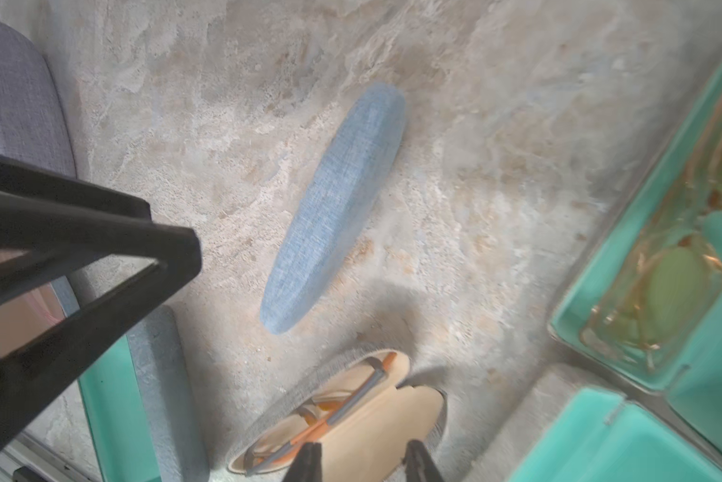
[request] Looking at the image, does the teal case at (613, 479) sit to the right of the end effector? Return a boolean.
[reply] True
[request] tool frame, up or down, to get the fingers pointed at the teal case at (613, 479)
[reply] Down.
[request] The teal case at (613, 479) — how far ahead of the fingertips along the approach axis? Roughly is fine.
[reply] 2in.
